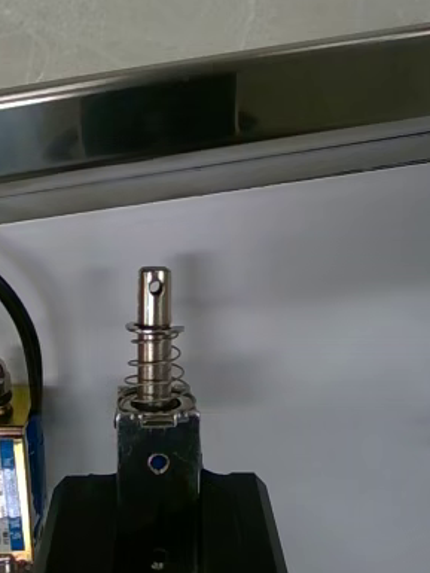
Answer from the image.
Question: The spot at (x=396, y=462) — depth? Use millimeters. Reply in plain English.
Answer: That's 132 millimeters.

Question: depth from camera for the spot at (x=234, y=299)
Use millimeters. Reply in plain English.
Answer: 116 millimeters, roughly.

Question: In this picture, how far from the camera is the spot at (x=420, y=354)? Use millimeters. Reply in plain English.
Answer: Its depth is about 124 millimeters.

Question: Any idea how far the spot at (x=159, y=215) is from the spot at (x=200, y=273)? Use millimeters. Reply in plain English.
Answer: Looks like 14 millimeters.

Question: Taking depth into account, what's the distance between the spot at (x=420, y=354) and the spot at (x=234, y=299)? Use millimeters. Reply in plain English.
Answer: Estimated: 40 millimeters.

